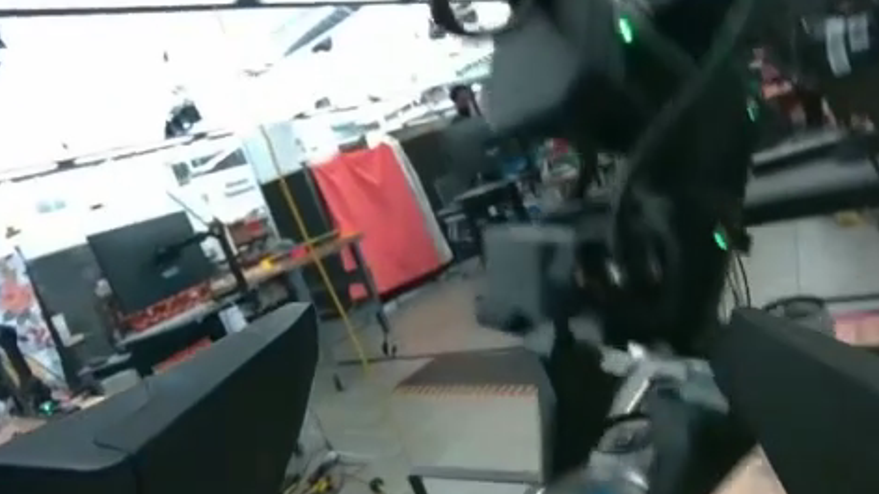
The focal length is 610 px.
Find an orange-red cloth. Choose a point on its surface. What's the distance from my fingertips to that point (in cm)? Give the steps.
Where the fingertips would meet: at (524, 331), depth ≈ 11.0 cm
Orange-red cloth: at (365, 191), depth ≈ 556.4 cm
Forward = object depth - fingertip depth = 556.4 - 11.0 = 545.4 cm
Right of the fingertips ≈ -95.8 cm
Down from the fingertips ≈ -33.7 cm
Total distance = √(forward² + right² + down²) = √(545.4² + (-95.8)² + (-33.7)²) = 554.8 cm
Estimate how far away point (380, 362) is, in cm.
446.7
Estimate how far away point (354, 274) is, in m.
4.923
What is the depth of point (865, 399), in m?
0.074
